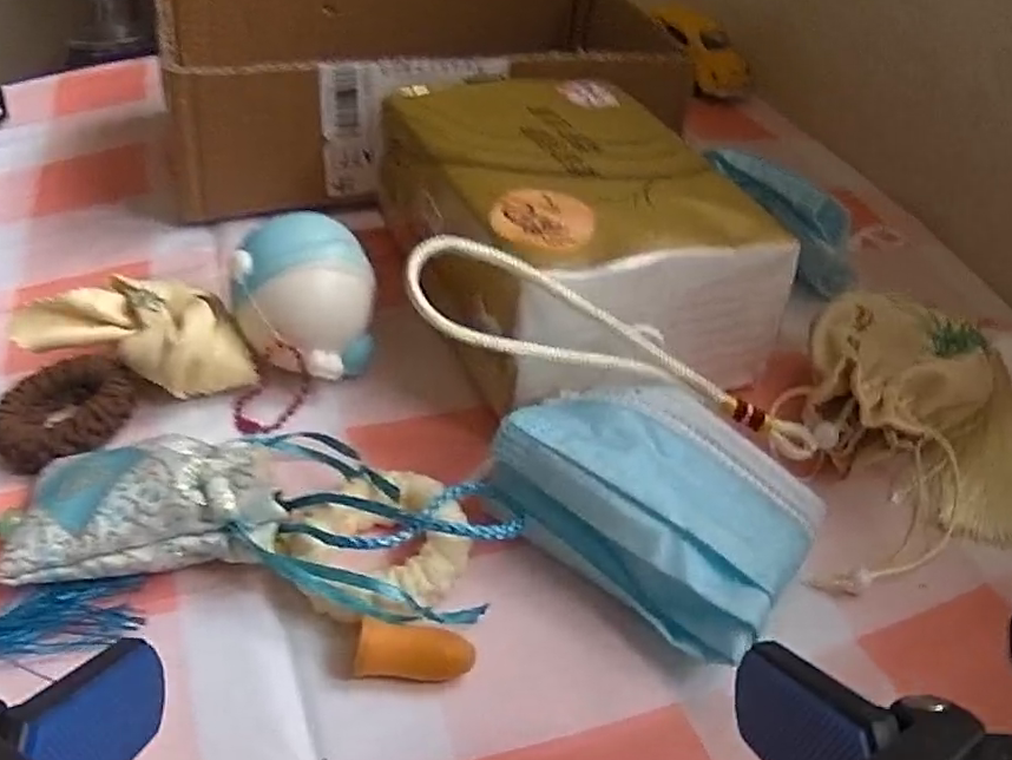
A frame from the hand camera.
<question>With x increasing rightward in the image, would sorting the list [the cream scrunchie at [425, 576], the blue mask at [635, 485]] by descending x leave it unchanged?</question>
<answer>No</answer>
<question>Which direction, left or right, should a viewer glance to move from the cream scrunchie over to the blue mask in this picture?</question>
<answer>Right</answer>
